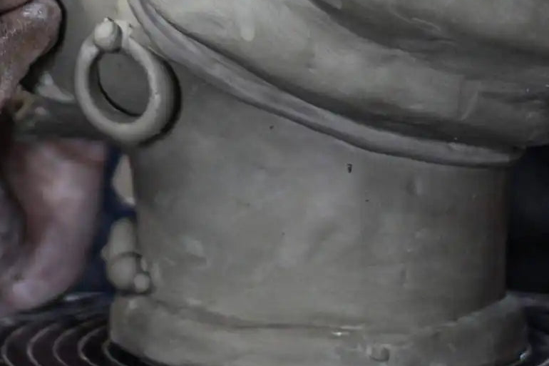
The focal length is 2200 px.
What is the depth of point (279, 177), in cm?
99.5
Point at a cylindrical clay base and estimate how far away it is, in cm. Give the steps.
Location: (313, 255)
Edge pixels: (138, 220), (518, 306)
Size in the image = sqrt((518 - 138)**2 + (306 - 220)**2) = 390 px
True size ~ 17.6 cm
Distance = focal length * true size / size in the image = 2200 * 17.6 / 390 = 99.3 cm
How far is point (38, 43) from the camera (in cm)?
102.2
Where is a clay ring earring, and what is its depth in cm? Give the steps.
Location: (98, 100)
Edge pixels: (96, 26), (148, 140)
Size in the image = sqrt((148 - 96)**2 + (140 - 26)**2) = 125 px
True size ~ 5.7 cm
Distance = focal length * true size / size in the image = 2200 * 5.7 / 125 = 100.3 cm
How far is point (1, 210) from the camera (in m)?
1.237
